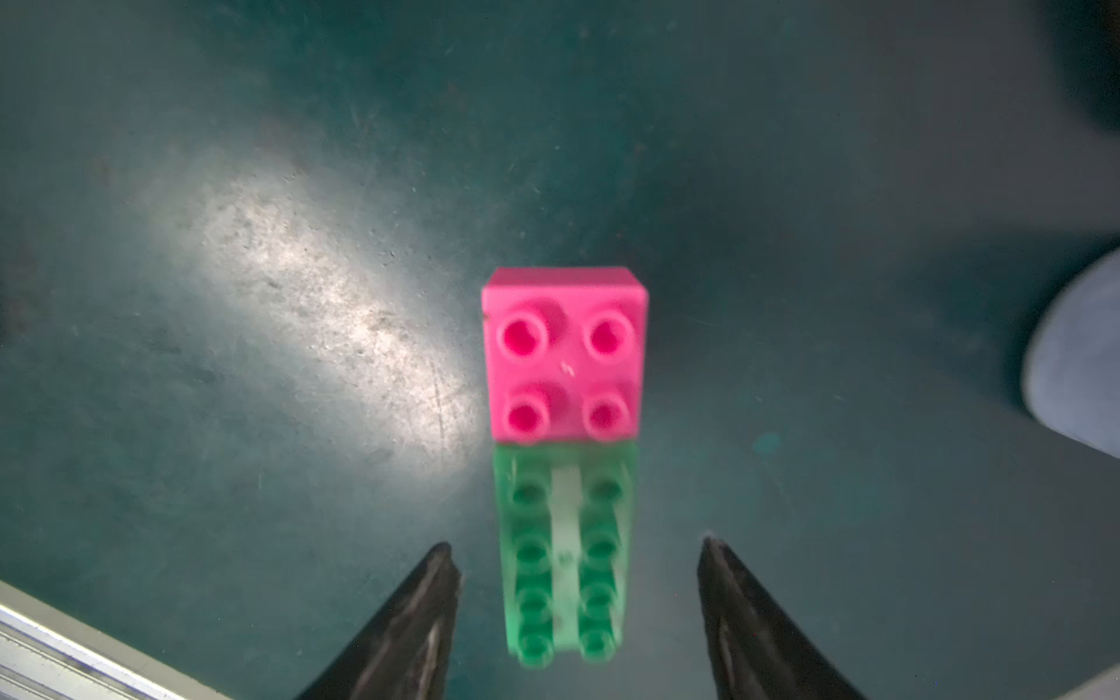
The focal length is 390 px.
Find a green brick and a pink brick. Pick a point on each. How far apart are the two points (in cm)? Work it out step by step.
Green brick: at (566, 485), depth ≈ 8.9 cm
Pink brick: at (562, 317), depth ≈ 7.8 cm
Difference in the image plane ≈ 3.5 cm
Depth difference = 8.9 - 7.8 = 1.1 cm
Total distance = sqrt(difference in the image plane^2 + depth difference^2) = sqrt(3.5^2 + 1.1^2) = 3.7 cm
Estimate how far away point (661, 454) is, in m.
0.210
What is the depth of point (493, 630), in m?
0.241
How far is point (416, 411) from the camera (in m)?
0.191
